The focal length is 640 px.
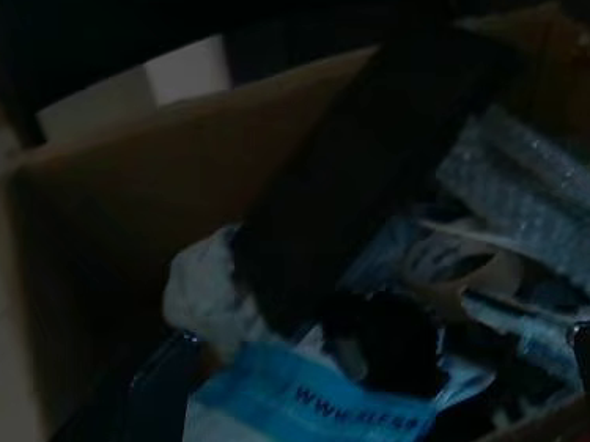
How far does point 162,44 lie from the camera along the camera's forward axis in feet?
1.798

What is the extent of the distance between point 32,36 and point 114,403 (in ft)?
1.609

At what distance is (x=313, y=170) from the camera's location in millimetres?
475

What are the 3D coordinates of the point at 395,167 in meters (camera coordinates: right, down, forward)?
(0.063, -0.033, 0.398)

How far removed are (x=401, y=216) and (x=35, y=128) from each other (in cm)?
29.8

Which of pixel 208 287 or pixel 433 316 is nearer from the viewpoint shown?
pixel 433 316

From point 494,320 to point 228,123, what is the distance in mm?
238

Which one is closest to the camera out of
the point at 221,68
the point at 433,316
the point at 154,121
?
the point at 433,316

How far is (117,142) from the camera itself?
0.458 meters

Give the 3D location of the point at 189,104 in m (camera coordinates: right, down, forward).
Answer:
(-0.074, -0.082, 0.470)

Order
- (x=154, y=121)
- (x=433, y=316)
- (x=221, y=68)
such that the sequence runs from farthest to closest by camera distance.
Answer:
1. (x=221, y=68)
2. (x=154, y=121)
3. (x=433, y=316)

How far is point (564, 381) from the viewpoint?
0.343m

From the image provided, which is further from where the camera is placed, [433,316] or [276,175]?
[276,175]

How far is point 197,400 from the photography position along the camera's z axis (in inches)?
16.34

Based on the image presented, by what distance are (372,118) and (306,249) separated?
10.3cm

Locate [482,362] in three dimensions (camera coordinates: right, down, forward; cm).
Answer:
(11.5, 8.7, 38.2)

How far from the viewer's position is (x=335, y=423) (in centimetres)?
37.8

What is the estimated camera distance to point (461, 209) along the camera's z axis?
0.427 m

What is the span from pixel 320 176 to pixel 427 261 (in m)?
0.097

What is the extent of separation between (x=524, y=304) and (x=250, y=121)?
0.236m

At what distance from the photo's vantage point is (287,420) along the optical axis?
0.386 metres

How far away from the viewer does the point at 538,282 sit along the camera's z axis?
1.368ft
